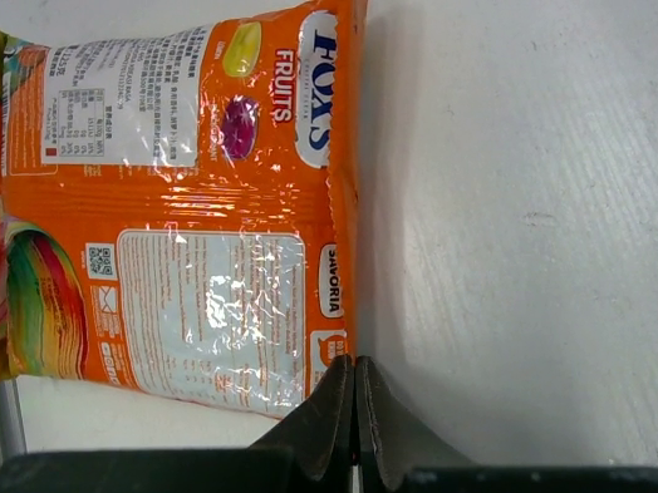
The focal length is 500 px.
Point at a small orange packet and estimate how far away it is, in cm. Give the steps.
Pixel: (176, 213)
Endpoints: (170, 397), (176, 33)
Size in pixels = √((176 - 170)² + (397 - 33)²) = 364 px
Physical size ≈ 11.3 cm
Depth = focal length · physical size / size in pixels = 500 · 11.3 / 364 = 15.5 cm
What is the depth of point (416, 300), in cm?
14.4
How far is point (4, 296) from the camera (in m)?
0.176
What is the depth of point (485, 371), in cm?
13.6
